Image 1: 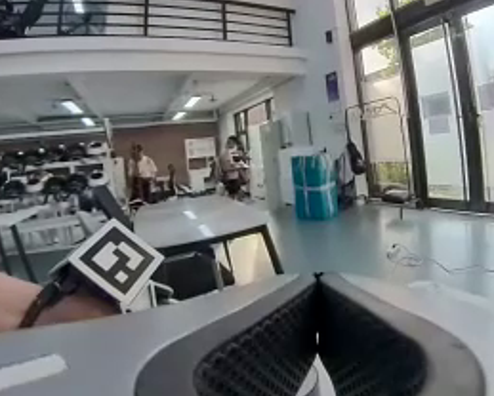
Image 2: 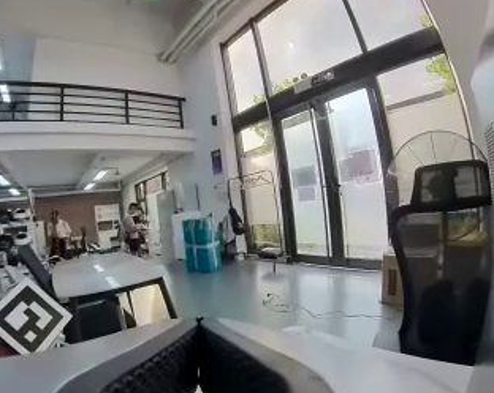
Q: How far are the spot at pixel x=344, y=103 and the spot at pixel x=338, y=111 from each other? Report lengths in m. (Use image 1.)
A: 0.17
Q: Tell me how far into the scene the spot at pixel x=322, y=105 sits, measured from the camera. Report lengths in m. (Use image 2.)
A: 3.30
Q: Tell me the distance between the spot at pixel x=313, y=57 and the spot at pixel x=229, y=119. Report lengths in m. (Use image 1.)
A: 3.45
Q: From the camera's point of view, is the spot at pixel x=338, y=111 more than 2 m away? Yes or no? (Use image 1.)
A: yes
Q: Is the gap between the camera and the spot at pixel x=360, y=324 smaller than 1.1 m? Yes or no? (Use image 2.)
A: no
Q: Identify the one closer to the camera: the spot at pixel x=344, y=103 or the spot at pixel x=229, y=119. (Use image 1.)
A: spot at pixel x=344, y=103
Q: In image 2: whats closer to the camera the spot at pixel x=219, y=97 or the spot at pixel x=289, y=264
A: spot at pixel x=289, y=264
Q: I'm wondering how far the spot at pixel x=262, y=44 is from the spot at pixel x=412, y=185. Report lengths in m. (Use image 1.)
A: 3.21
